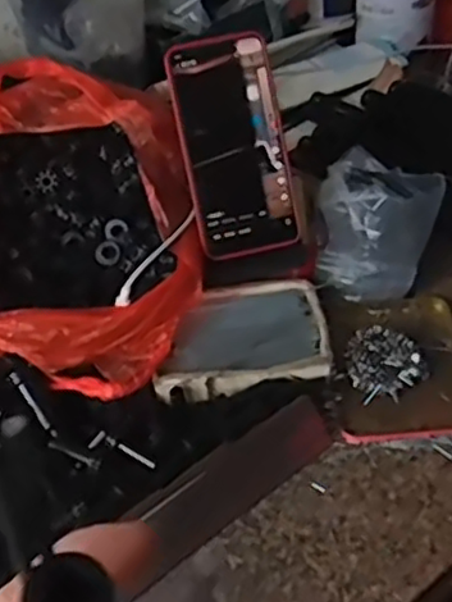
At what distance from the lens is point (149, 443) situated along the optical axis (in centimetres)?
52.6

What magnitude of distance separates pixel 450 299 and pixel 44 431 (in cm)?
33.2

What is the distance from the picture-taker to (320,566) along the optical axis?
0.486 meters

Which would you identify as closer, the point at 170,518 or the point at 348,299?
the point at 170,518

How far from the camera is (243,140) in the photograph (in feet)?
1.892

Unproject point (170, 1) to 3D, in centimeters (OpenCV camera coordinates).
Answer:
(-5.8, -31.8, 79.2)

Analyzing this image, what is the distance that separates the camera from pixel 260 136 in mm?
576

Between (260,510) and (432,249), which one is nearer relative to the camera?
(260,510)

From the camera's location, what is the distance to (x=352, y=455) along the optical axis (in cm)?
53.6

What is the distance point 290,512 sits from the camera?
51.1cm

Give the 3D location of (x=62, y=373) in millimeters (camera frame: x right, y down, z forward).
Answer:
(-116, 50, 550)

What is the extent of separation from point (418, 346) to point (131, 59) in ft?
1.378

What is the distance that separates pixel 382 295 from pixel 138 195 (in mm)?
207

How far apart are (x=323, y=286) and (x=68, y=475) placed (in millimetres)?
241

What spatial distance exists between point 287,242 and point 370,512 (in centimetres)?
20.0

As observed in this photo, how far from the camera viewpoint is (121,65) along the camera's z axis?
774mm

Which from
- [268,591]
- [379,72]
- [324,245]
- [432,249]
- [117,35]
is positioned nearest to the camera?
[268,591]

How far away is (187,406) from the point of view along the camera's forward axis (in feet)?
1.794

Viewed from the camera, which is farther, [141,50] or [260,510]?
[141,50]

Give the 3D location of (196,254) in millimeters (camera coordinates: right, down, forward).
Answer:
(-22, -36, 580)

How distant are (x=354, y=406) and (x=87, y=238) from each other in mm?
241

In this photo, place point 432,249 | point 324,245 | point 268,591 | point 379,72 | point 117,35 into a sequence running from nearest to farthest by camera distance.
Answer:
point 268,591, point 324,245, point 432,249, point 117,35, point 379,72

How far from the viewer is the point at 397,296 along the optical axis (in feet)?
2.025
